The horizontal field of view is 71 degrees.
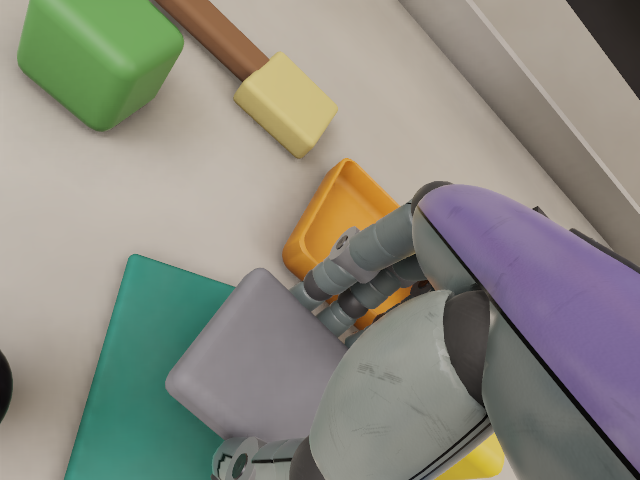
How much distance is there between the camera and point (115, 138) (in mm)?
223

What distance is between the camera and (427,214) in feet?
0.37

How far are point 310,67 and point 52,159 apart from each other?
0.758ft

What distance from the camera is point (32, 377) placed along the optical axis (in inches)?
6.27

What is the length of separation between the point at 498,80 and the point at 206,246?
52.5 centimetres

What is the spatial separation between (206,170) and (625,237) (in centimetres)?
69.0

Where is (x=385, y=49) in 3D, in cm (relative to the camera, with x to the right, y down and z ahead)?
(7.1, -20.7, 48.5)

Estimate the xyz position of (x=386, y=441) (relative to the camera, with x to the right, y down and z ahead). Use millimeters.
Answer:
(12, 37, 82)

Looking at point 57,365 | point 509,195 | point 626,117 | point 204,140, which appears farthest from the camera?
point 626,117

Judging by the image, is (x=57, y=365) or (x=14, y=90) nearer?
(x=57, y=365)

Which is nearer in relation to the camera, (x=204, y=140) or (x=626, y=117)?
(x=204, y=140)

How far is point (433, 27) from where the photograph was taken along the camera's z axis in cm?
58.6

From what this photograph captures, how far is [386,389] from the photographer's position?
8.2 centimetres

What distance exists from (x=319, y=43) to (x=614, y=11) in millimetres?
222

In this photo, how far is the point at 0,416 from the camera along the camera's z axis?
115 millimetres

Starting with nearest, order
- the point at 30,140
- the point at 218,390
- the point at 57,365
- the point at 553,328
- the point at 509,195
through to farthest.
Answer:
1. the point at 553,328
2. the point at 218,390
3. the point at 57,365
4. the point at 30,140
5. the point at 509,195

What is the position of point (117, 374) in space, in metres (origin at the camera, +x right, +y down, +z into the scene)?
(-0.078, 0.052, 0.171)

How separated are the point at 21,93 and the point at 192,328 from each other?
5.19 inches

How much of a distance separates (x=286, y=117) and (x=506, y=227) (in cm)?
21.8

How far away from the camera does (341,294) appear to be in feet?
0.62

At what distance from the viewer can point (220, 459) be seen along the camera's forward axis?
5.52 inches

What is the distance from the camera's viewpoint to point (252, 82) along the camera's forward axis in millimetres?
280
